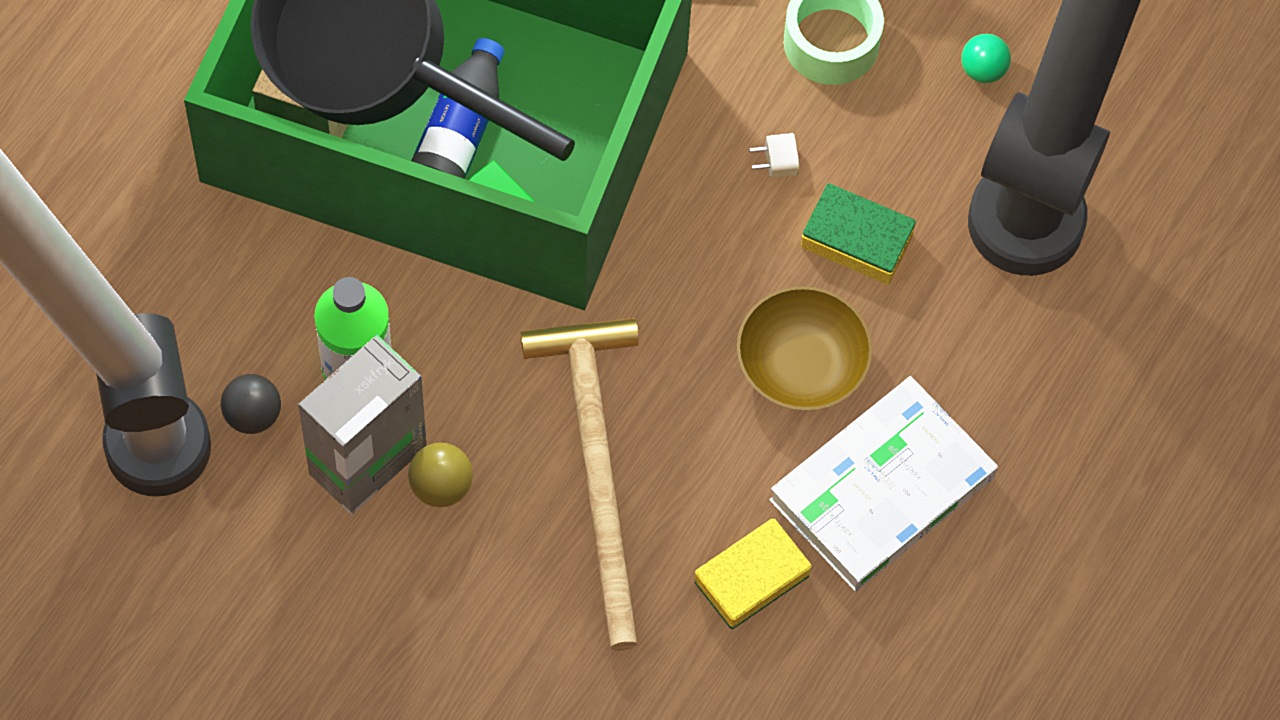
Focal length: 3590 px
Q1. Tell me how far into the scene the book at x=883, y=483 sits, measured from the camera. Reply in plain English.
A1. Its depth is about 3.37 m.

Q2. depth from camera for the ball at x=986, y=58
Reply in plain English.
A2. It's about 3.53 m away.

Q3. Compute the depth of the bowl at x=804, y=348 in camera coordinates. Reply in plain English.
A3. The bowl at x=804, y=348 sits about 3.45 m away.

